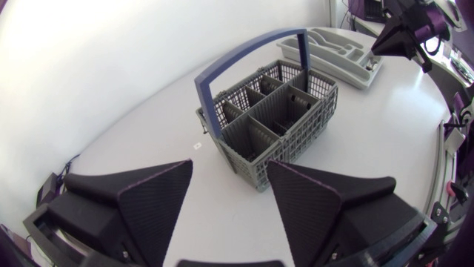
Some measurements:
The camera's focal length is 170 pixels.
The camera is 11.5 in above the table.
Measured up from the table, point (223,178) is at 0.0 in.
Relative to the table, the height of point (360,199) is 9.4 in.
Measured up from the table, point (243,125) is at 3.9 in.
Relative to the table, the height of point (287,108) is 2.5 in.
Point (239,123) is 4.1 in above the table.
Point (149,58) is 5.6 in above the table.
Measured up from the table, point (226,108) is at 4.0 in.
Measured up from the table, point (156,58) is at 4.9 in.
